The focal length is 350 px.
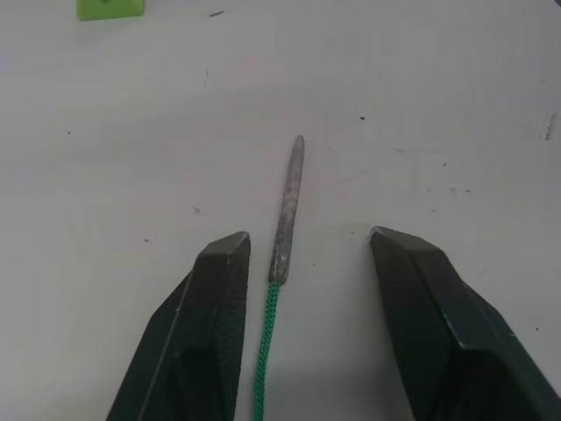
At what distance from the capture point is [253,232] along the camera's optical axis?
0.344 ft

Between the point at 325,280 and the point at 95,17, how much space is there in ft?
0.565

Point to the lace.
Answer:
[287,211]

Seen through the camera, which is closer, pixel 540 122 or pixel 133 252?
pixel 133 252

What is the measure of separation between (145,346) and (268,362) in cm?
3.6

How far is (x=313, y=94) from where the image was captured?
13.3 cm

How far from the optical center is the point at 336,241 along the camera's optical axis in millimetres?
103

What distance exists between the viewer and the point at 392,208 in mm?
107

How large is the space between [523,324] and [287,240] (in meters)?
0.066

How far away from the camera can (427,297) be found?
64 mm

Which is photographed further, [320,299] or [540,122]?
[540,122]

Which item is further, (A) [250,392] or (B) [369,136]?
(B) [369,136]

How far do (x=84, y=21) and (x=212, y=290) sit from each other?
0.175 m

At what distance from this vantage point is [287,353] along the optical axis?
8.8 centimetres

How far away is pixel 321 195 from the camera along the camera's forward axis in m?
0.111

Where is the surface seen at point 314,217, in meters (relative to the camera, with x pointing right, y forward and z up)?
(0.011, 0.107, -0.002)

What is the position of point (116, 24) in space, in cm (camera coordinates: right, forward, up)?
(-8.1, 16.9, 9.2)

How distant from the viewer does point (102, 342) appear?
0.294 ft
